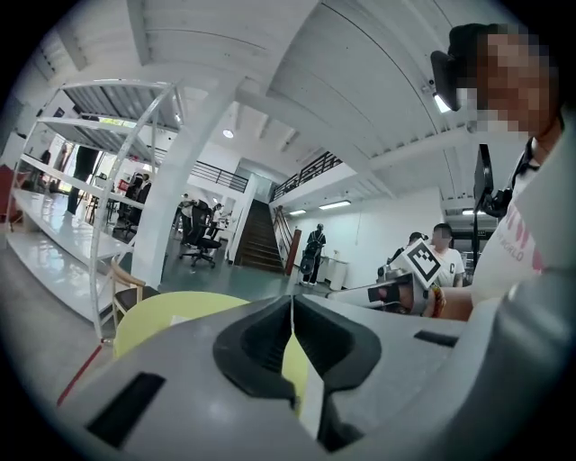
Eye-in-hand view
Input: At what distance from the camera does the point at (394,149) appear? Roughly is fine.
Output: around 1.7 m
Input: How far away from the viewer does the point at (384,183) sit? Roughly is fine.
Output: around 2.3 m
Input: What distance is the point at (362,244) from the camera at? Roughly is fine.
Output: around 3.2 m
